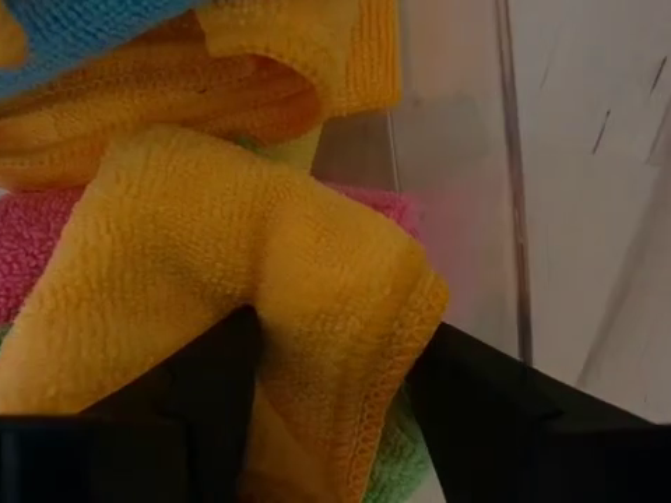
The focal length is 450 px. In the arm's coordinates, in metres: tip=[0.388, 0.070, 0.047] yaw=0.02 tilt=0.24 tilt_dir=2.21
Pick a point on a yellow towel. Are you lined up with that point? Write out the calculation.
Yellow towel: pixel (327, 351)
Spot straight below the gripper: (337, 335)
Error right in the picture ≈ -0.001 m
Error up in the picture ≈ 0.005 m, after correcting for the viewing angle (in raw pixels, the point is below the landing spot)
Picture right, in the arm's axes = (cos(yaw), sin(yaw)) = (cos(0.02), sin(0.02)) = (1.000, 0.020)
Picture up, in the arm's axes = (-sin(yaw), cos(yaw)) = (-0.020, 1.000)
Move = error right * picture right + error up * picture up = -0.001 * (1.000, 0.020) + 0.005 * (-0.020, 1.000) = (-0.001, 0.005) m
New position = tip + move = (0.388, 0.070) + (-0.001, 0.005) = (0.387, 0.075) m
Length of the move = sqrt((-0.001)^2 + 0.005^2) = 0.005 m
Lined up (within 0.02 m)? 0.005 < 0.02, so yes
